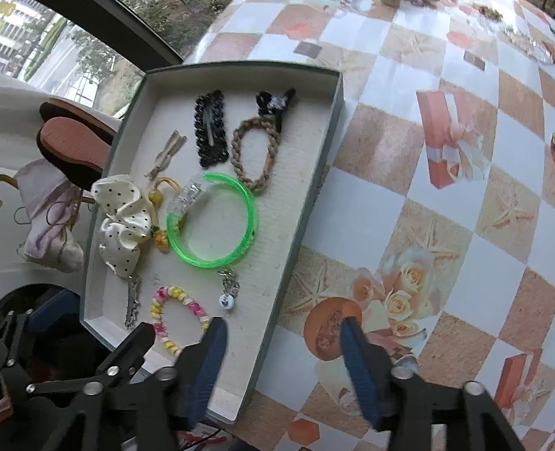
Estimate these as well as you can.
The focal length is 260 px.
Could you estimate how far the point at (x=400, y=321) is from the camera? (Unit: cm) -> About 16.9 cm.
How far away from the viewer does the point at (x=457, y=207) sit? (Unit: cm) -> About 16.7 cm from the camera.
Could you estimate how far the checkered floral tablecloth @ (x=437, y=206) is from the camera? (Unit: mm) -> Its depth is about 172 mm.
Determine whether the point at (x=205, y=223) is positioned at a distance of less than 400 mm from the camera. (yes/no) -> yes
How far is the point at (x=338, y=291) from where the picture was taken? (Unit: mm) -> It's about 186 mm away.
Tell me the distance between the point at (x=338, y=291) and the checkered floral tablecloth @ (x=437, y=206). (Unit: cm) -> About 10.3 cm, straight-line.
